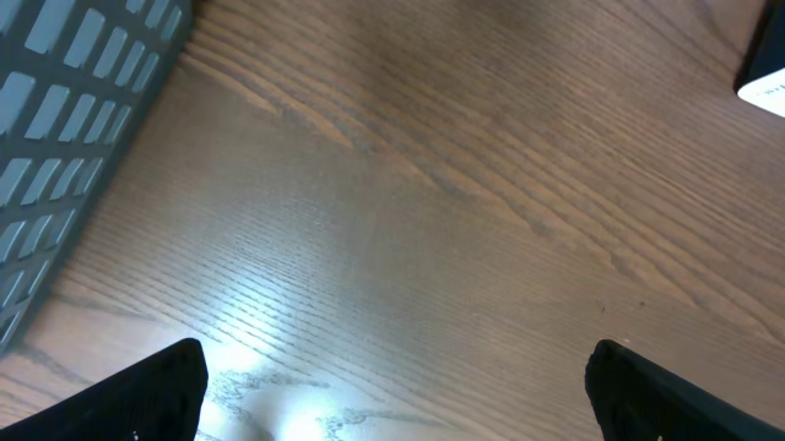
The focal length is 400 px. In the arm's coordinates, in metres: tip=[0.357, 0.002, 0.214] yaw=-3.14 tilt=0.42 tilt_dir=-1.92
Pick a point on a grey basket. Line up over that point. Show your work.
Grey basket: at (88, 49)
Going straight down, the gripper lands at: (351, 244)
Offset right in the image ≈ -0.126 m
Offset up in the image ≈ 0.105 m
Image right, in the arm's axes = (cos(yaw), sin(yaw)) = (cos(-3.14), sin(-3.14)) = (-1.000, -0.002)
Image up, in the arm's axes = (-sin(yaw), cos(yaw)) = (0.002, -1.000)
Move = offset right · image right + offset up · image up = -0.126 · (-1.000, -0.002) + 0.105 · (0.002, -1.000) = (0.126, -0.105) m
Goal = tip + move = (0.357, 0.002) + (0.126, -0.105) = (0.483, -0.103) m
Distance to move = √(0.126² + (-0.105)²) = 0.164 m
Lined up before the move (within 0.02 m)? 0.164 ≥ 0.02, so no
